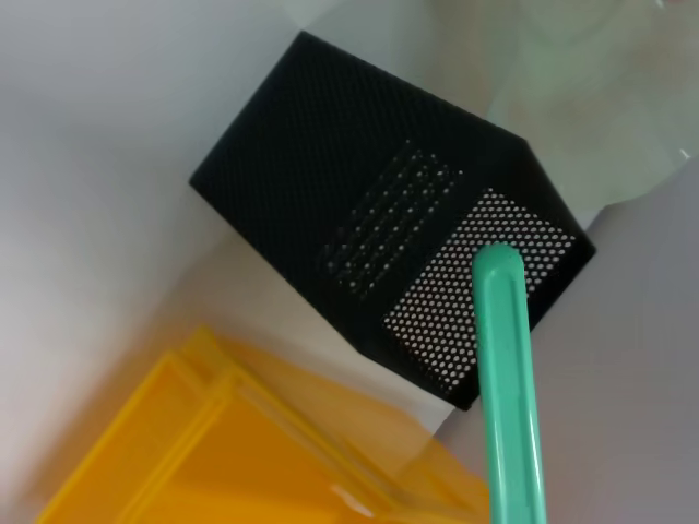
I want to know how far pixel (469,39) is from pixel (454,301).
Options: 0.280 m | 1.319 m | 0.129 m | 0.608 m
0.129 m
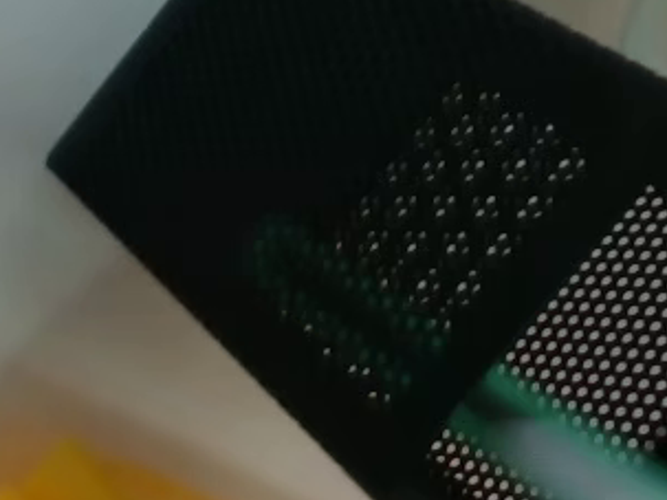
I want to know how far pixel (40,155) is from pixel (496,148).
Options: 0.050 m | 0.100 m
0.100 m
